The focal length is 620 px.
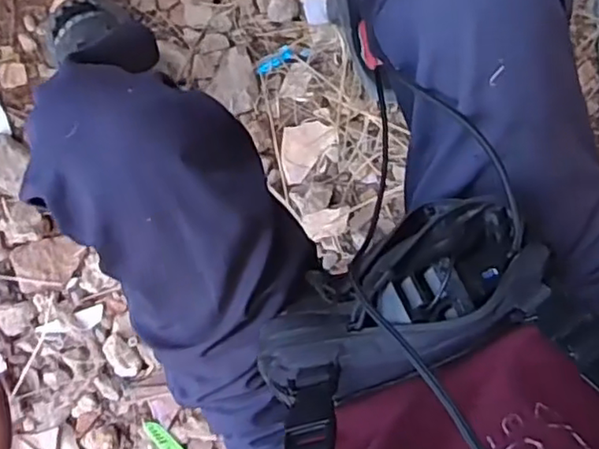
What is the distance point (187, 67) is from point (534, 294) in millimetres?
709

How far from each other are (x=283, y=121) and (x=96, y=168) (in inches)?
23.06

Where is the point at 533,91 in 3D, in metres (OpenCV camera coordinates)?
(0.174, -0.099, 0.446)

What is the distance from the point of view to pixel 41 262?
1.040m

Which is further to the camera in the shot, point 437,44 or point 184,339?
point 184,339

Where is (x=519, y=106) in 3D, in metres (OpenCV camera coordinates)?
(0.162, -0.087, 0.447)

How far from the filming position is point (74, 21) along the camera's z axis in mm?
901

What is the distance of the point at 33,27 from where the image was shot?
1006mm

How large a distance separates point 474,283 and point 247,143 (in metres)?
0.226

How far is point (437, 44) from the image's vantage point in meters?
0.448

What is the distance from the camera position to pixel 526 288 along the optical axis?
1.398 feet

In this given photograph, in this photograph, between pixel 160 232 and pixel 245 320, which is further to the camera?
pixel 245 320

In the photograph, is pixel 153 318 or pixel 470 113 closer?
pixel 470 113

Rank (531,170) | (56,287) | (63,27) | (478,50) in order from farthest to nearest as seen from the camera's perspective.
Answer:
(56,287)
(63,27)
(531,170)
(478,50)

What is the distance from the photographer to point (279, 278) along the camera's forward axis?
54.2 cm

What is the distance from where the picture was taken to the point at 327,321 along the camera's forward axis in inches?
18.43

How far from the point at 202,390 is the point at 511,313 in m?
0.272

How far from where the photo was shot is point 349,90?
975 millimetres

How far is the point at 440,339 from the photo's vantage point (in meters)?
0.432

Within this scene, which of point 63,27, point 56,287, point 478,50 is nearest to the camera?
point 478,50

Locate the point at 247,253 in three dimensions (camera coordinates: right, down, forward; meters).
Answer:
(-0.040, 0.022, 0.492)

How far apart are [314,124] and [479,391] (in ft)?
2.022

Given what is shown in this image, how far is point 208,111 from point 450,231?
21.2cm
